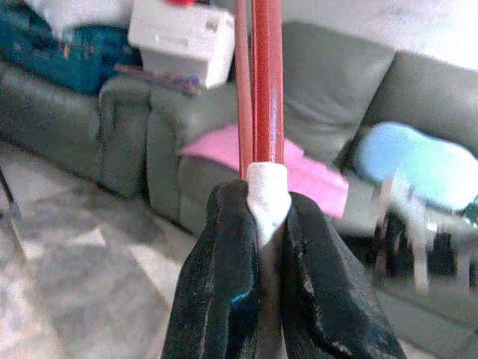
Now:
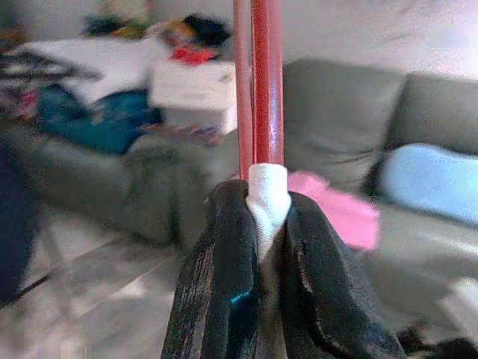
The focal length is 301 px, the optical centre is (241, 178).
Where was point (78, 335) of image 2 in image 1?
[27, 277]
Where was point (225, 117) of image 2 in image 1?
[208, 68]
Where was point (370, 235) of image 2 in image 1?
[338, 203]
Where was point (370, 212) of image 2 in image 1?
[340, 184]
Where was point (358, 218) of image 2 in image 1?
[329, 187]
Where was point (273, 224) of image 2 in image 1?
moved
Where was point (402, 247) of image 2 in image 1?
[368, 218]
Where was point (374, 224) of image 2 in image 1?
[343, 195]
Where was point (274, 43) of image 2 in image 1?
moved
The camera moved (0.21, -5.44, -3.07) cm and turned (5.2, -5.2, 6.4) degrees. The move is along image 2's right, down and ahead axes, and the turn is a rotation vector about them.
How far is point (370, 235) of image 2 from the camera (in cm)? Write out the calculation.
In image 1: (338, 203)
Lens distortion: small
Corrected for the turn = (338, 203) rotated by (-5.2, 5.2, -6.4) degrees = (374, 219)
Disparity in y = 219 − 235 = -16 px
Pixels from centre = 219 − 178 = 41 px
Depth = (focal length × move down − pixels from centre × move ahead) / disparity = (301 × (-5.44) − 41 × (-3.07)) / (-16) = (-1637.44 − (-125.87)) / (-16) = -1511.57 / (-16) = 94.5 cm
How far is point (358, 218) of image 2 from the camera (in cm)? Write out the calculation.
In image 1: (329, 187)
Lens distortion: small
Corrected for the turn = (329, 187) rotated by (-5.2, 5.2, -6.4) degrees = (362, 203)
Disparity in y = 203 − 218 = -15 px
Pixels from centre = 203 − 178 = 25 px
Depth = (focal length × move down − pixels from centre × move ahead) / disparity = (301 × (-5.44) − 25 × (-3.07)) / (-15) = (-1637.44 − (-76.75)) / (-15) = -1560.69 / (-15) = 104.0 cm
